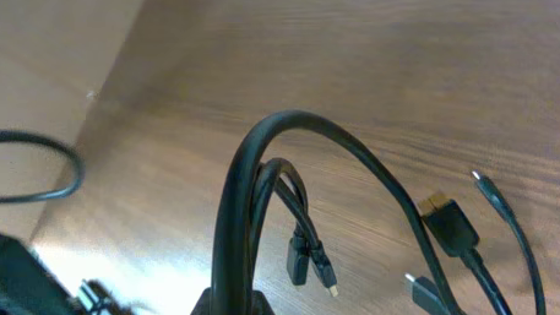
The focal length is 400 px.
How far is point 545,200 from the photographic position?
1.068ft

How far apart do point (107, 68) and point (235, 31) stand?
458mm

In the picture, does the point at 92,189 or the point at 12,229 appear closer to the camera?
the point at 92,189

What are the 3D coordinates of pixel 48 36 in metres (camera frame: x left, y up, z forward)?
(0.529, 0.278, 0.860)

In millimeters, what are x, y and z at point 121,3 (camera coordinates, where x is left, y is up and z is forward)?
(394, 385, 958)

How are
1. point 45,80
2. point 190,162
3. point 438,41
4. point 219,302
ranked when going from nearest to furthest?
1. point 219,302
2. point 438,41
3. point 190,162
4. point 45,80

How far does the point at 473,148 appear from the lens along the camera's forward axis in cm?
37.3

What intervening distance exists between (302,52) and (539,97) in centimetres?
29.2

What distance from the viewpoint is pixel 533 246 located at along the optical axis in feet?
1.046

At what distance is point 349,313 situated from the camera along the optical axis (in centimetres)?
38.2

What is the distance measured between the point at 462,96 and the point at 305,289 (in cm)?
24.6

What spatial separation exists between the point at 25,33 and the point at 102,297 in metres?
0.609

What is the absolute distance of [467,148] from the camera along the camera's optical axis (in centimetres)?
37.6

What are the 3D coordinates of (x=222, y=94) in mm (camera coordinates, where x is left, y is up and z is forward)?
(93, 100, 634)

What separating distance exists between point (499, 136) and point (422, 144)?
0.065 m

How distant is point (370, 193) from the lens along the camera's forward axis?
1.363ft

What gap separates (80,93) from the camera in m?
0.932

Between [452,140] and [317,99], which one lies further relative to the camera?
[317,99]

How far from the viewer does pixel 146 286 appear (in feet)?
1.887

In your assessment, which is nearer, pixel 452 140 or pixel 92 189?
pixel 452 140

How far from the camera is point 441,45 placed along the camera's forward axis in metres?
0.431

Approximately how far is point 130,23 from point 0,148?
17.06 inches

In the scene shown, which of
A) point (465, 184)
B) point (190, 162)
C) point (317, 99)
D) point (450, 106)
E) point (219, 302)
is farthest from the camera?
point (190, 162)
